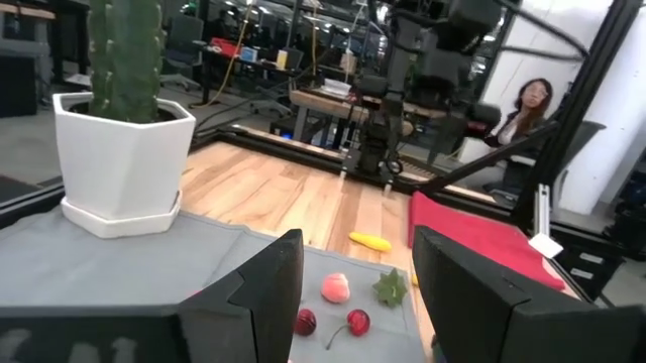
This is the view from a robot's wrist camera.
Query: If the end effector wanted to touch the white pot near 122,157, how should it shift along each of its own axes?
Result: 8.6 in to the left; 1.2 in down; 8.7 in forward
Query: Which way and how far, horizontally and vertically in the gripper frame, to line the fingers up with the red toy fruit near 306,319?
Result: 1.2 in to the left; 6.6 in down
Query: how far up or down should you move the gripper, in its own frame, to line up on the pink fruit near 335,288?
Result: 6.8 in down
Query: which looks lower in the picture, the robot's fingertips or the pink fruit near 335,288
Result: the pink fruit near 335,288
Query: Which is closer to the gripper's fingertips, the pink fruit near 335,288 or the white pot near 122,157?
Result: the pink fruit
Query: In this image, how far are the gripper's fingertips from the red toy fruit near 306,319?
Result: 8.9 in
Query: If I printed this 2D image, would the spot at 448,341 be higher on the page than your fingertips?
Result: no
